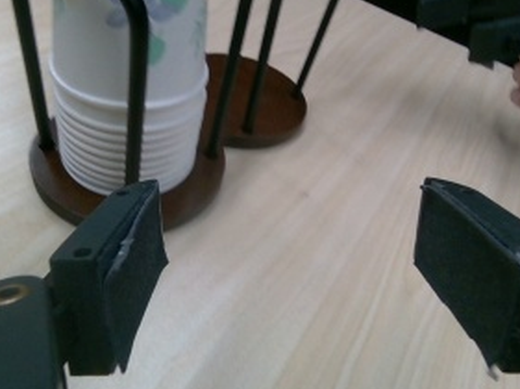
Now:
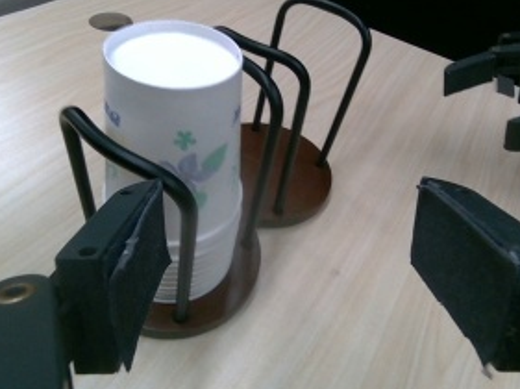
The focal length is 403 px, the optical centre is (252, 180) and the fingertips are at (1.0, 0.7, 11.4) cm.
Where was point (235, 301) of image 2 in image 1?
[193, 204]
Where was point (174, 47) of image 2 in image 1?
out of view
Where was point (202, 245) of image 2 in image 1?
[154, 116]
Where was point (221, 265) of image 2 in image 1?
[177, 159]
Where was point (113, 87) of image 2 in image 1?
out of view
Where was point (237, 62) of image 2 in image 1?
out of view
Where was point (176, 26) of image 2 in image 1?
out of view
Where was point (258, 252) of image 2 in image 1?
[222, 163]
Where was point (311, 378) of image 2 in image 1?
[271, 287]
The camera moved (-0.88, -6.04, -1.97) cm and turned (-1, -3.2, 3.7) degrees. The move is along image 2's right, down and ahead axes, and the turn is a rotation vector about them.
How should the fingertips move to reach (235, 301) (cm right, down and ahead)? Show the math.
In image 1: (193, 204)
Lens distortion: small
With the camera's turn undone = (193, 204) rotated by (1, 3.2, -3.7) degrees = (217, 200)
Parallax in y = 200 − 301 = -101 px
Pixels from centre = 200 − 180 = 20 px
Depth = (focal length × move down − pixels from centre × move ahead) / parallax = (403 × (-6.04) − 20 × (-1.97)) / (-101) = (-2434.12 − (-39.4)) / (-101) = -2394.72 / (-101) = 23.7 cm
Right of the camera = (x − centre x) × depth / focal length = (235 − 252) × 23.7 / 403 = -1.0 cm
Down from the camera = (y − centre y) × depth / focal length = (301 − 180) × 23.7 / 403 = 7.1 cm
Offset = (right, down, depth) − fingertips = (-1.0, 7.1, 23.7) − (1.0, 0.7, 11.4) = (-2.0, 6.4, 12.3) cm
Is that point where the fingertips would close? no
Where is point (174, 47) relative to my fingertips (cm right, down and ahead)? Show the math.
In image 1: out of view, so can't triangulate
Estimated depth ≈ 16.1 cm
Right of the camera = (x − centre x) × depth / focal length = (174 − 252) × 16.1 / 403 = -3.1 cm
Down from the camera = (y − centre y) × depth / focal length = (47 − 180) × 16.1 / 403 = -5.3 cm
Offset = (right, down, depth) − fingertips = (-3.1, -5.3, 16.1) − (1.0, 0.7, 11.4) = (-4.1, -6.0, 4.7) cm
Is that point where the fingertips would close? no
